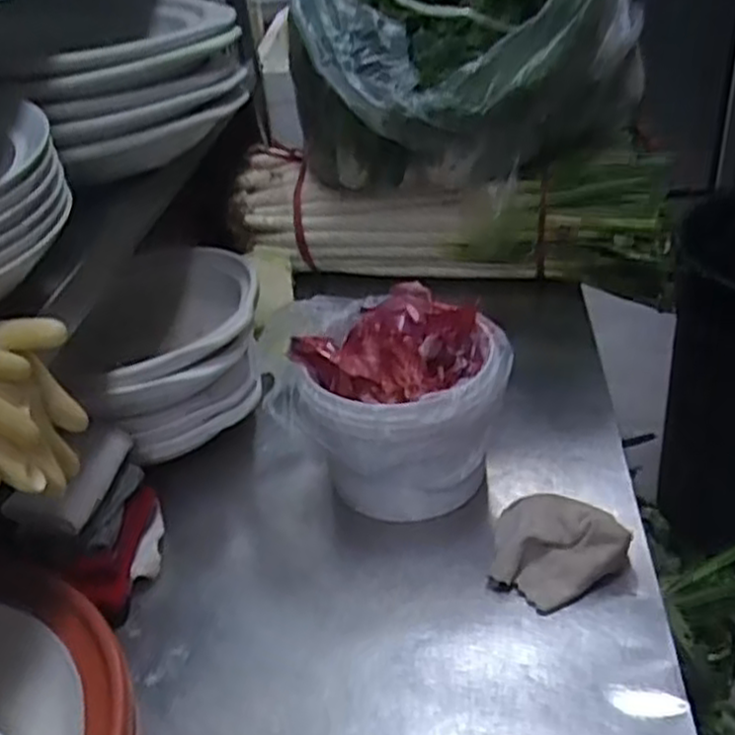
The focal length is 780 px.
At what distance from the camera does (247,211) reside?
118.1cm

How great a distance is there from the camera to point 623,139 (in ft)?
3.513

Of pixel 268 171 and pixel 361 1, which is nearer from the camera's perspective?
pixel 361 1

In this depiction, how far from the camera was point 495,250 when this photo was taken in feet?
3.778

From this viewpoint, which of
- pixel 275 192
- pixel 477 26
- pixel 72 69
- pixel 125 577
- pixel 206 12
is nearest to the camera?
pixel 72 69

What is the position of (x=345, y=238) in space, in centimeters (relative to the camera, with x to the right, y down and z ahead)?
(-3.3, -19.2, 116.4)

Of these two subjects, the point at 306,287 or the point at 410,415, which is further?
the point at 306,287

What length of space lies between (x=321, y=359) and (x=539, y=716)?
368mm

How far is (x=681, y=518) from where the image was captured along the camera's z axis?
1463 mm

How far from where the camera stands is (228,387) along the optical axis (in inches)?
35.11

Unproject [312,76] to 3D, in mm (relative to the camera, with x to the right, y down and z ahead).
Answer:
(-73, -387, 1041)

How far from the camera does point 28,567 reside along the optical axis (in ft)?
2.147

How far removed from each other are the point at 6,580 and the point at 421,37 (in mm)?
811

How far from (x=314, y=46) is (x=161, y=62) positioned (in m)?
0.364

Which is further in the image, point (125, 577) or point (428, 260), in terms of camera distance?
point (428, 260)

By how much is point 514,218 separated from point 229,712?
2.417 feet

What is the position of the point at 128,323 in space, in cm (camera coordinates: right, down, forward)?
(-28.7, -5.3, 94.1)

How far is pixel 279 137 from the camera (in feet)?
4.121

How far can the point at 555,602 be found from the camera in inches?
28.19

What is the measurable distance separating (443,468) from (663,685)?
0.879 feet

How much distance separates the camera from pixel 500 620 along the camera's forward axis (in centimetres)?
70.5

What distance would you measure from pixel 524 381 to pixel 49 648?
0.637 meters

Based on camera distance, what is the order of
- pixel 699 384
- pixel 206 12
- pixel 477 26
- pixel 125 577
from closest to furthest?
1. pixel 125 577
2. pixel 206 12
3. pixel 477 26
4. pixel 699 384
